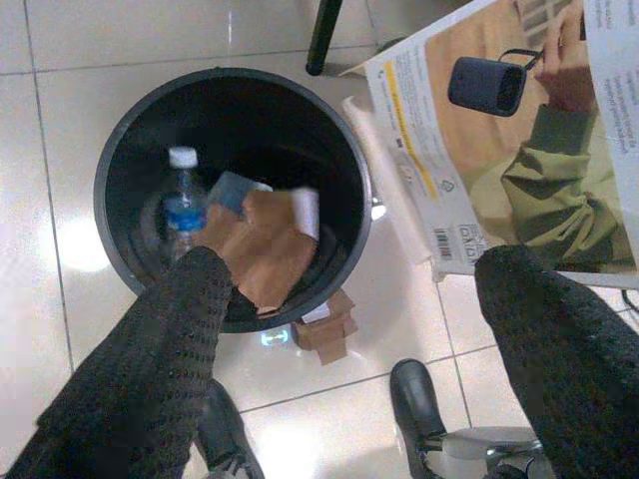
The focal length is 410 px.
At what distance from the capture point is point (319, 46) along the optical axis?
0.621 meters

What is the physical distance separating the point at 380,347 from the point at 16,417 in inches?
20.23

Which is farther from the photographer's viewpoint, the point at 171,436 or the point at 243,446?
the point at 243,446

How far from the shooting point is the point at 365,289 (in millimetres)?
645

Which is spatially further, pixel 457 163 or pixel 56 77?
pixel 56 77

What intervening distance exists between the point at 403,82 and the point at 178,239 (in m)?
0.340

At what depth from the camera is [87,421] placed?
5.7cm

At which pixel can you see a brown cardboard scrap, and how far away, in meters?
(265, 249), 0.513 meters

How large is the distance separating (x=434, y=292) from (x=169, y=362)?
2.092 ft

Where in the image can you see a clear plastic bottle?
(184, 203)

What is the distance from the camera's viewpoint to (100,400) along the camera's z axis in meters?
0.058

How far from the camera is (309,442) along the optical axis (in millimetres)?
597

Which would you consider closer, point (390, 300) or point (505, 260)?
point (505, 260)

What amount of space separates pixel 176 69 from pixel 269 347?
1.531 feet

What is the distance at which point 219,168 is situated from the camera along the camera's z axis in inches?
22.46

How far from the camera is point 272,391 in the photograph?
599 mm

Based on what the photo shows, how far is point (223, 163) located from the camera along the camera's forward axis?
56.4cm

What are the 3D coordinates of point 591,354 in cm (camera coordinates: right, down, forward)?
(4.2, 1.8, 6.4)

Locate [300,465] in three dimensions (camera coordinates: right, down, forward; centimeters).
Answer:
(-3.4, 33.0, 59.0)
